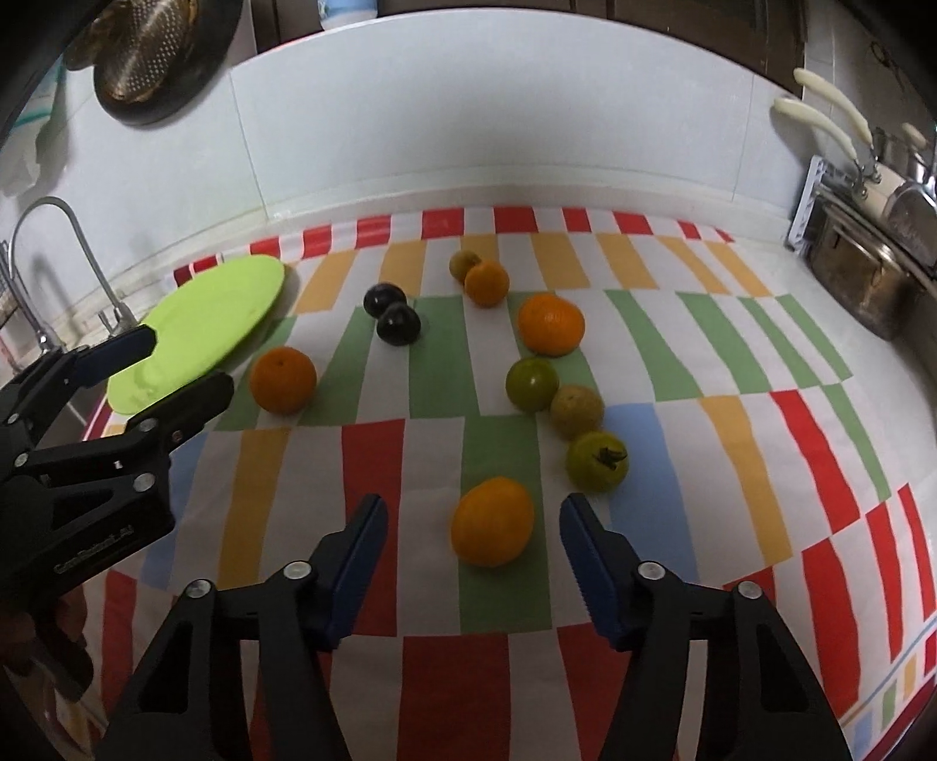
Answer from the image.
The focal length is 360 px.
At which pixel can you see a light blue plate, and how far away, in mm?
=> Can't see any light blue plate
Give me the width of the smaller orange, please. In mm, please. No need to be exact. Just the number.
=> 32
